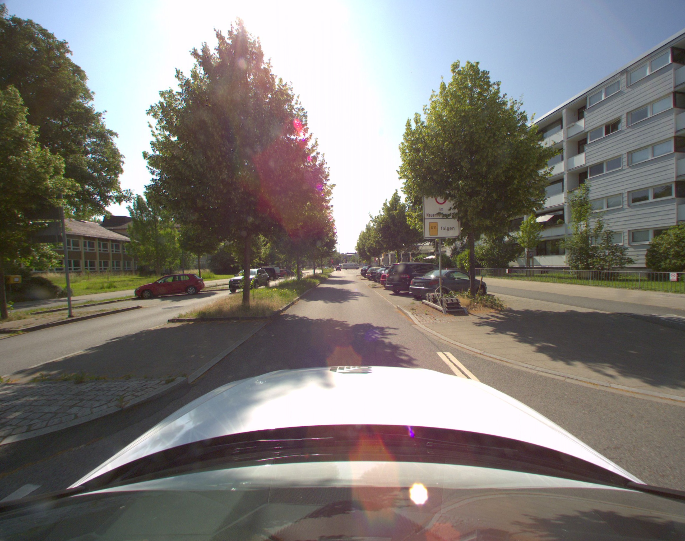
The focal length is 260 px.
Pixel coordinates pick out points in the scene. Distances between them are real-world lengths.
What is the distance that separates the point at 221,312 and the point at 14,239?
24.4ft

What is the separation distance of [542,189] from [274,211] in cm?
852

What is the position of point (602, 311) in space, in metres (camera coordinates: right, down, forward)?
(6.89, 1.12, 6.92)

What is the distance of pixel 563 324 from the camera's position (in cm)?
584

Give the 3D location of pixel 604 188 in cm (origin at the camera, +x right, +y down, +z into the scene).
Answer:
(1904, -592, 1900)

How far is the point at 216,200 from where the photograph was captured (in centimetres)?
712

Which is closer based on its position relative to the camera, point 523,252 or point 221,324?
point 221,324

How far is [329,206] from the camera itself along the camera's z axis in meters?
10.1

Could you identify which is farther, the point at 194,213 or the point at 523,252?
the point at 523,252

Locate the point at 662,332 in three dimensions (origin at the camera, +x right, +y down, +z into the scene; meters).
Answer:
(6.17, 1.22, 5.02)

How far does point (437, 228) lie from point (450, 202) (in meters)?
0.97

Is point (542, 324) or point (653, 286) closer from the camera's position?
point (542, 324)

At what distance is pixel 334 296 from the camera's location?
41.3 ft

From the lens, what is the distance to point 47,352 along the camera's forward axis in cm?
493

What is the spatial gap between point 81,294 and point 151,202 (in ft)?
56.5

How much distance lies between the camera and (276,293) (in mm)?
10096

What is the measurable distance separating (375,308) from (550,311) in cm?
501

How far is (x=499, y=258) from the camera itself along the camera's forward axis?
924 inches

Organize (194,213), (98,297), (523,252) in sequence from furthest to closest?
1. (523,252)
2. (98,297)
3. (194,213)

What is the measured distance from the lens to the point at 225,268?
61.7 m

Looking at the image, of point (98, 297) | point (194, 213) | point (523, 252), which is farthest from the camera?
point (523, 252)

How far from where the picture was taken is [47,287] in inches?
649

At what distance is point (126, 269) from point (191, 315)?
65.1 meters
